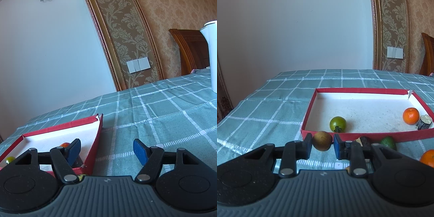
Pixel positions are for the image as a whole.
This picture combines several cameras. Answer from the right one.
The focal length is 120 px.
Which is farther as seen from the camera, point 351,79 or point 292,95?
point 351,79

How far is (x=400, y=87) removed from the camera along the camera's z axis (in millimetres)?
452

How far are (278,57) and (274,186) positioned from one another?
0.922 meters

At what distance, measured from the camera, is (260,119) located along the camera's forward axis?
1.028 ft

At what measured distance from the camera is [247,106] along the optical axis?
375mm

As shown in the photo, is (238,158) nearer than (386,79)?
Yes

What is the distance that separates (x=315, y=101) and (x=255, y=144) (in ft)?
0.651

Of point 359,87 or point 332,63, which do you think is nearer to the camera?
point 359,87

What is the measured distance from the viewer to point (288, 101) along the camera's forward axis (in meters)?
0.389

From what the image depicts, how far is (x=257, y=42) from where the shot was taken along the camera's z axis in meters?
0.719

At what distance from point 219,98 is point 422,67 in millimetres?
1929

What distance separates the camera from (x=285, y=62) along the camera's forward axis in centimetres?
83.9

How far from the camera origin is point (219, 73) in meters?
0.709

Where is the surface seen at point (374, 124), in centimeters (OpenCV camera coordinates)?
(11.2, 3.8, 27.0)

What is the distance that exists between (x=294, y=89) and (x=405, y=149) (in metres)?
0.420

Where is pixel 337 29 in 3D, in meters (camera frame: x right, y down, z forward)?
(0.083, -0.558, 0.752)

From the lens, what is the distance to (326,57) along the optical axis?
33.64 inches
